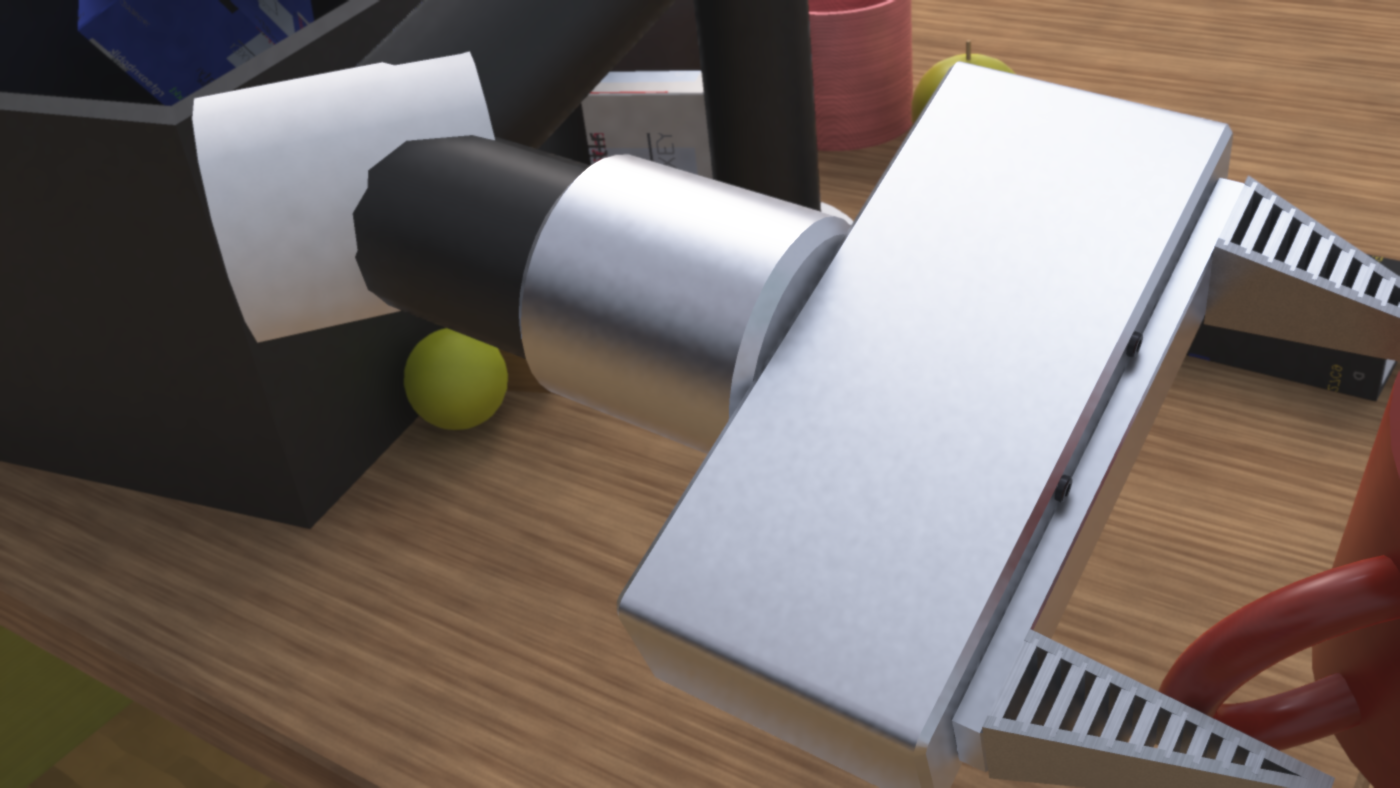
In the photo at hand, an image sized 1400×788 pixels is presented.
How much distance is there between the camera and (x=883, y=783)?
0.253m

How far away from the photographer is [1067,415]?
255mm

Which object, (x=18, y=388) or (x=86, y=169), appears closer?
(x=86, y=169)

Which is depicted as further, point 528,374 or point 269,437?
point 528,374

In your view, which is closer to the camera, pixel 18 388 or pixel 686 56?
pixel 18 388

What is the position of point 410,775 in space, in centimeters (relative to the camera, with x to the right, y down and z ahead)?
(-9.1, 11.9, 44.0)

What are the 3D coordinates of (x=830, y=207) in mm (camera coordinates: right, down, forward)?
(61, -87, 655)

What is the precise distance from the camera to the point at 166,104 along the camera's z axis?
2.195 feet

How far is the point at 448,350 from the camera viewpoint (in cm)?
57.2

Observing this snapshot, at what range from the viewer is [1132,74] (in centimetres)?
83.4

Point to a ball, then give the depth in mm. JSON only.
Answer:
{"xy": [455, 380], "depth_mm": 569}

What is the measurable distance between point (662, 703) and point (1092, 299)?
0.237 metres

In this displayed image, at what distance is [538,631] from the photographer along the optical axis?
19.24 inches

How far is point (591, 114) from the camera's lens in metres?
0.681

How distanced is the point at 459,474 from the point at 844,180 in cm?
29.5

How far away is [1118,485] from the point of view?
0.269 metres

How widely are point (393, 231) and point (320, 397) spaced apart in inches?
9.51

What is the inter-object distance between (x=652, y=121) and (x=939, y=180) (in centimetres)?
40.0
